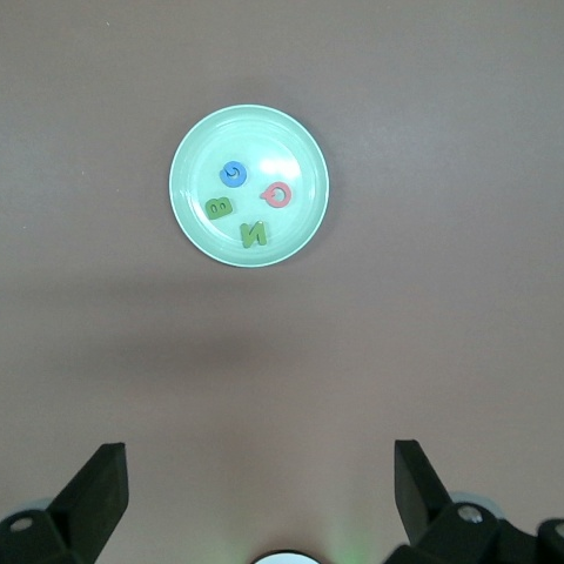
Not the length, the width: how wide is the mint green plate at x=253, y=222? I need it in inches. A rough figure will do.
8in
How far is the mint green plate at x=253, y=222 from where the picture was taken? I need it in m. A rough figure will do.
0.59m
